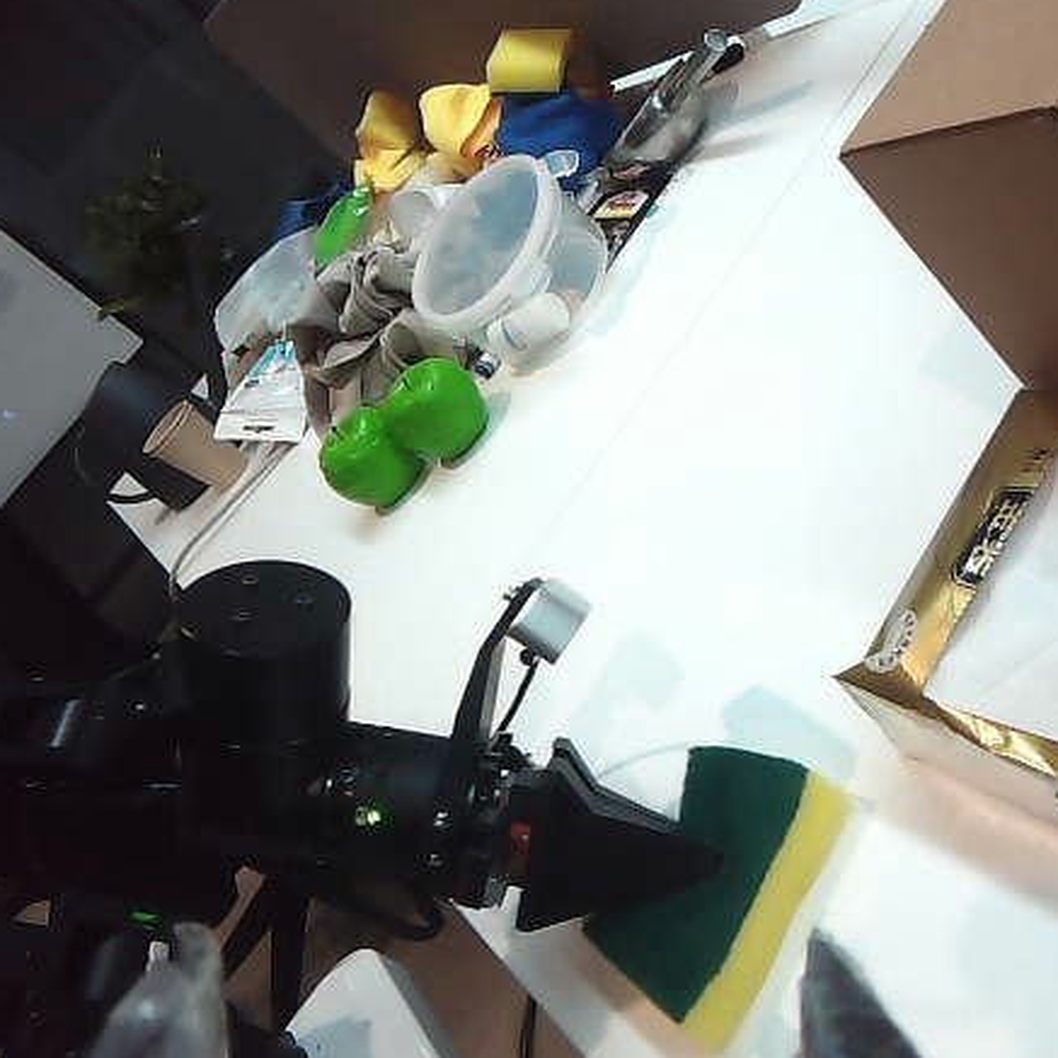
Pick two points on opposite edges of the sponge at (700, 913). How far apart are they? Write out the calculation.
Physical size ~ 10.5 cm
Edge pixels: (649, 997), (795, 760)
Size in the image = sqrt((795 - 649)**2 + (997 - 760)**2) = 278 px
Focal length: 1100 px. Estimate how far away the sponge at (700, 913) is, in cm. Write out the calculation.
Depth = focal length * physical size / size in the image = 1100 * 10.5 / 278 = 41.5 cm
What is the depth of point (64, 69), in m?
3.458
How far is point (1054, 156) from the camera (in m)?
0.300
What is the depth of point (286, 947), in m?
1.993
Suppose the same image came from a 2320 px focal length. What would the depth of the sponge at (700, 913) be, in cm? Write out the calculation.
Depth = focal length * physical size / size in the image = 2320 * 10.5 / 278 = 87.6 cm
